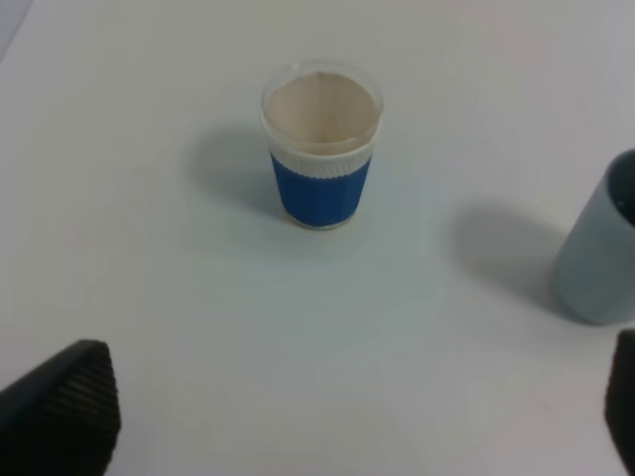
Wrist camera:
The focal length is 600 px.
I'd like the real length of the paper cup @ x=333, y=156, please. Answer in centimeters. 11.1 cm
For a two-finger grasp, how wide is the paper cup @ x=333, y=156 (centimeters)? 6.3 cm
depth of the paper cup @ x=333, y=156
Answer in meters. 0.345 m
